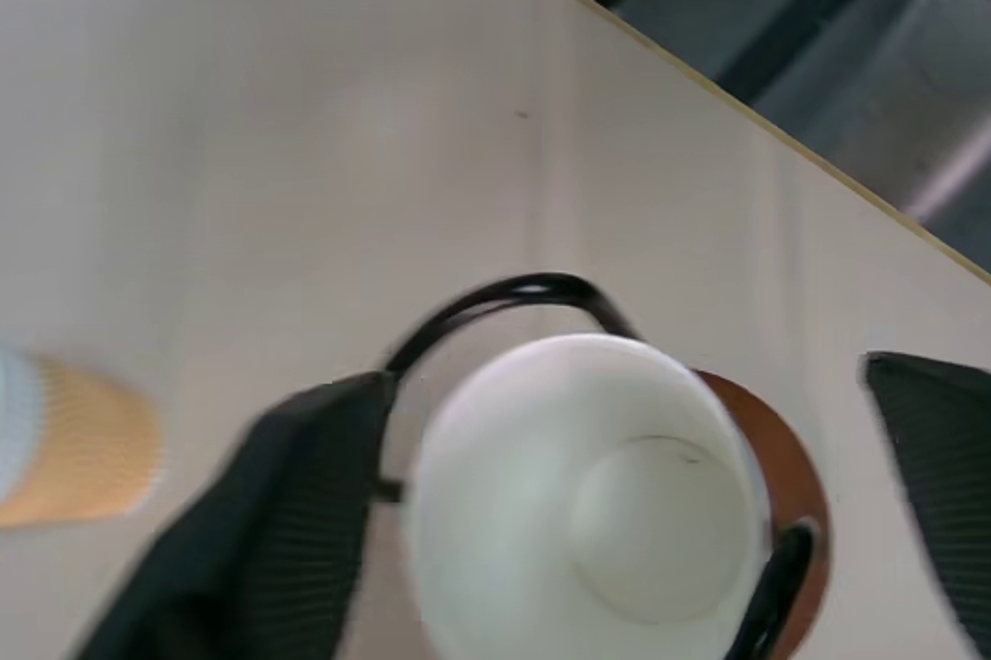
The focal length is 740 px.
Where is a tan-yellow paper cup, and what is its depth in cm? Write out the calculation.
Location: (51, 442)
Edge pixels: (53, 360), (53, 520)
Apparent size = 520 − 360 = 160 px
True size ≈ 6.3 cm
Depth = focal length × true size ÷ apparent size = 740 × 6.3 ÷ 160 = 29.1 cm
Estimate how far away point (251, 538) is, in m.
0.063
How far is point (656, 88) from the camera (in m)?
0.290
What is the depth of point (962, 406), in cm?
8.1
